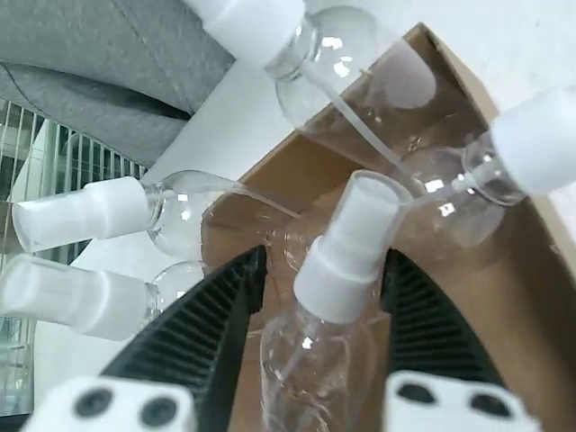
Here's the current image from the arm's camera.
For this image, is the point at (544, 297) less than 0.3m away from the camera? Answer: yes
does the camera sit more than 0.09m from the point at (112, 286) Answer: yes
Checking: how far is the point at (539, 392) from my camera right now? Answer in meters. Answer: around 0.153m
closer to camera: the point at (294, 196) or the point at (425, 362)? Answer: the point at (425, 362)
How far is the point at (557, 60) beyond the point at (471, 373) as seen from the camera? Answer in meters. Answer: around 0.087m
